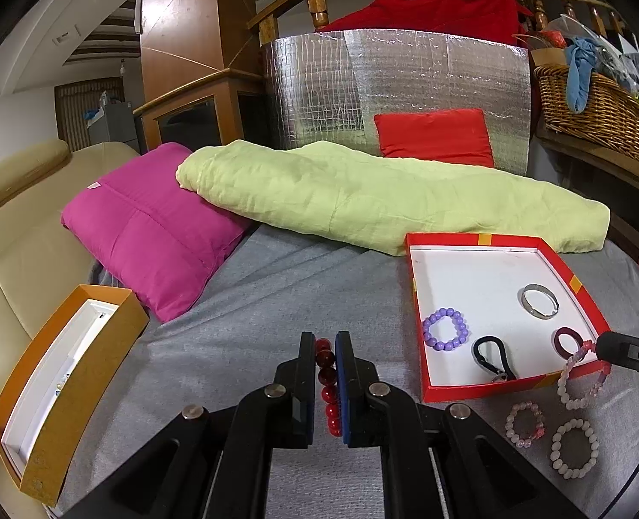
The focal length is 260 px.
Operator: Is the surface at x=477, y=325 less than 10 cm from the camera? (yes/no)
Robot: no
Operator: Is the surface at x=311, y=326 less than 10 cm from the camera? (yes/no)
Robot: no
Operator: Is the surface at x=311, y=64 less than 33 cm from the camera? (yes/no)
Robot: no
